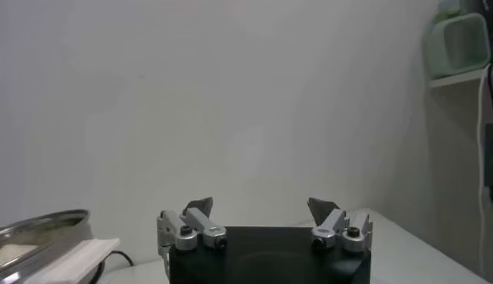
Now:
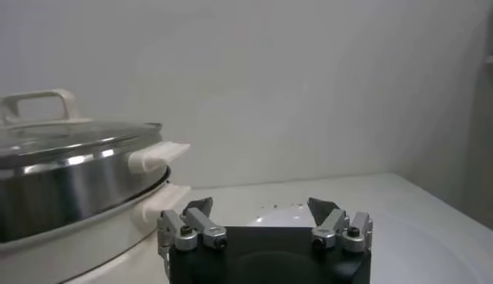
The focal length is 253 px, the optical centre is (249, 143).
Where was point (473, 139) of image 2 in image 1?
[435, 161]
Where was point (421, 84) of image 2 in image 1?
[375, 115]
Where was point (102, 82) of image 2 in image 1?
[42, 156]
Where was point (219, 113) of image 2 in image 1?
[175, 172]
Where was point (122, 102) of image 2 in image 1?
[66, 174]
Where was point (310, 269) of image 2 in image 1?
on the gripper
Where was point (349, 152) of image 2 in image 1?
[318, 193]
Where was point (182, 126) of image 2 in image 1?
[137, 192]
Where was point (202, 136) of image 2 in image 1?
[160, 199]
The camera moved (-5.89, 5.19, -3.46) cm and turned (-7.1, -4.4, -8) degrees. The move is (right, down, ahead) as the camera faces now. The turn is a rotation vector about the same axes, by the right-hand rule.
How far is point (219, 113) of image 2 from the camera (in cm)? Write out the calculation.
Match in image 1: (175, 172)
Lens distortion: small
With the camera's turn undone = (175, 172) rotated by (7.1, 4.4, 8) degrees = (195, 131)
Disparity in x = 195 - 219 = -24 px
Pixels from centre = 195 - 249 = -54 px
Depth = (focal length × move right - pixels from centre × move ahead) / disparity = (253 × (-5.89) - (-54) × (-3.46)) / (-24) = (-1490.17 - 186.84) / (-24) = -1677.01 / (-24) = 69.9 cm
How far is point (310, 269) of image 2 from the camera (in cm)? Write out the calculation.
Match in image 1: it moves with the camera, so can't triangulate
Estimated depth ≈ 12.3 cm
